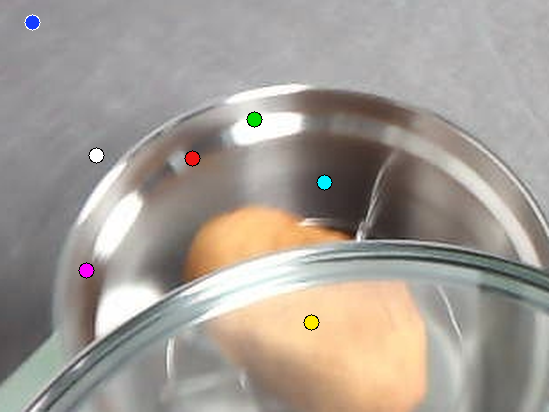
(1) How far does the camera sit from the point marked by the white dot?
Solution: 44.6 centimeters
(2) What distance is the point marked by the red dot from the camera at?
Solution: 28.3 centimeters
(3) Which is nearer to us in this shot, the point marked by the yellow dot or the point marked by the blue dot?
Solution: The point marked by the yellow dot
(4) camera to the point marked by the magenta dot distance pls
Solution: 25.5 centimeters
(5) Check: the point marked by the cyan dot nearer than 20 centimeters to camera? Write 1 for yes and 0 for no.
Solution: 0
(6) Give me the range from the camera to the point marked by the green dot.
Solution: 29.0 centimeters
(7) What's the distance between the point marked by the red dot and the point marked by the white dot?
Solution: 17.6 centimeters
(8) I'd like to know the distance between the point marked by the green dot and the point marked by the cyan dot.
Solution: 3.5 centimeters
